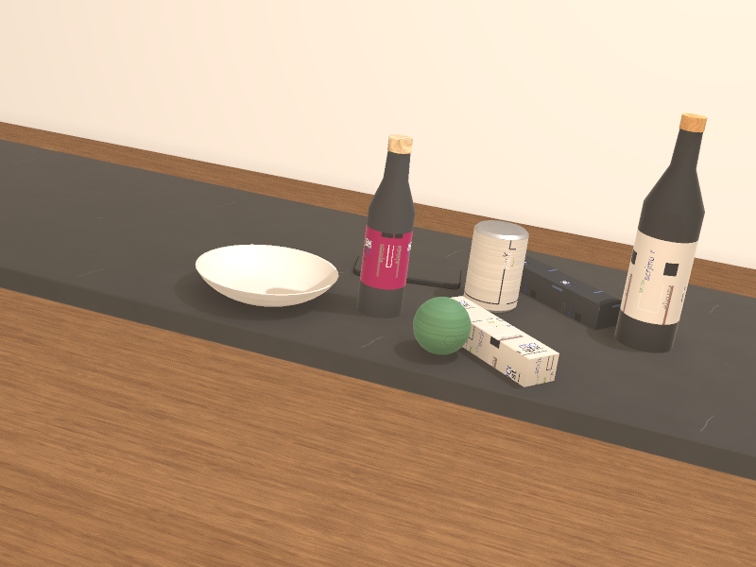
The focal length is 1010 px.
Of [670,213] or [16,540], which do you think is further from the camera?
[16,540]

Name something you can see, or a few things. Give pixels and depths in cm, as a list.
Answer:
- can [496, 265]: 134.1 cm
- box [508, 348]: 117.3 cm

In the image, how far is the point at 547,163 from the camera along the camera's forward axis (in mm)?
4802

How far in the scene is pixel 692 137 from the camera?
122.6 cm

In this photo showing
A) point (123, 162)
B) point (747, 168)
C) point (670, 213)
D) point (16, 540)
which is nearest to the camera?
point (670, 213)

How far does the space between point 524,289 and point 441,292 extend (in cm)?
12.5

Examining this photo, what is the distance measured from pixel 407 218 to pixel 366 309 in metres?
0.133

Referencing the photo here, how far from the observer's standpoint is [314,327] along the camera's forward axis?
4.103ft

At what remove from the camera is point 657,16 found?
14.639 feet

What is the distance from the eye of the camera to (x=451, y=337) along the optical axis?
1181mm

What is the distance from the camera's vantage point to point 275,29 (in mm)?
4995

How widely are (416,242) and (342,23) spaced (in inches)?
137.30

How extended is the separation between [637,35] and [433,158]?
1109mm

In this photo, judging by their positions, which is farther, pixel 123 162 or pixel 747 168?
pixel 123 162

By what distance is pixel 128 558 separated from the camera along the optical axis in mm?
2172

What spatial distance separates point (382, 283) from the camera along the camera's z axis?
50.66 inches

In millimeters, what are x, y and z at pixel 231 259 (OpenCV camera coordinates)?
(-199, -33, 1381)

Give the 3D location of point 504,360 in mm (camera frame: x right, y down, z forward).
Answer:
(148, 90, 1183)
